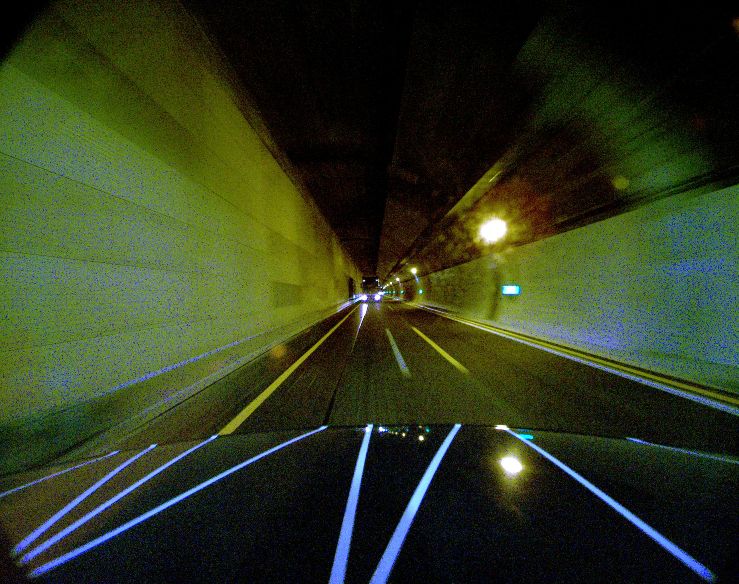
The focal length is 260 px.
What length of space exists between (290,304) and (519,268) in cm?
959

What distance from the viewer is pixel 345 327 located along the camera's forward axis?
496 inches

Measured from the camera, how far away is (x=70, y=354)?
125 inches

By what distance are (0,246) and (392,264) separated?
39358 millimetres

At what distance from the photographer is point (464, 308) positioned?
51.2 ft

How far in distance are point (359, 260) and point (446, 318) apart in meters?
39.3

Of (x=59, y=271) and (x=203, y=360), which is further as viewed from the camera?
(x=203, y=360)

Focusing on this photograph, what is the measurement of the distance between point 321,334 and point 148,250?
6.88 metres

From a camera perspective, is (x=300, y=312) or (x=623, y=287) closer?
(x=623, y=287)

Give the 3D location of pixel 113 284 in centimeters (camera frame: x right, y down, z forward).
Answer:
(-373, -15, 377)

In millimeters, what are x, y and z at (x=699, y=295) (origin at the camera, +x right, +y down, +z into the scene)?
(6026, 19, 4757)

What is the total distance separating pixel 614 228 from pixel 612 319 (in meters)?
2.07

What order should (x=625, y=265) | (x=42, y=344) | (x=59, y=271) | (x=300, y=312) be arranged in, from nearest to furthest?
(x=42, y=344) → (x=59, y=271) → (x=625, y=265) → (x=300, y=312)

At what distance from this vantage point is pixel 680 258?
16.1ft

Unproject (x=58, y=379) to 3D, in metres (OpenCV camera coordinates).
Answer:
(-3.67, 0.99, 3.04)

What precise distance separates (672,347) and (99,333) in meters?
9.55

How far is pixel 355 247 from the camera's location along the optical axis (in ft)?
123

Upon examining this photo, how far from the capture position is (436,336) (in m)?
9.41

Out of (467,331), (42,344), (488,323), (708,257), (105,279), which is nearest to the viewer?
(42,344)

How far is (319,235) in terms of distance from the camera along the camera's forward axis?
62.9 ft

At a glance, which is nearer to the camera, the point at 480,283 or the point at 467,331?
the point at 467,331

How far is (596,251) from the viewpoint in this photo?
6.43m

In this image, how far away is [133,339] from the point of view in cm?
401
